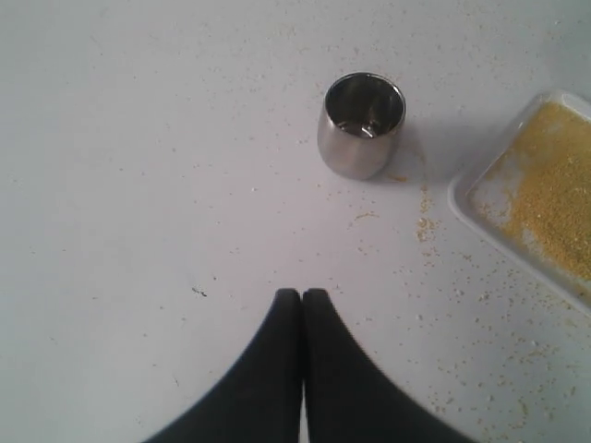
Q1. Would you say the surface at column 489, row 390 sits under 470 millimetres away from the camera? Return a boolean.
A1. true

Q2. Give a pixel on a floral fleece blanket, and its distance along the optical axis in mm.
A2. not in the image

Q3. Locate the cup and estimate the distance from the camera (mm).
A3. column 361, row 124, 433 millimetres

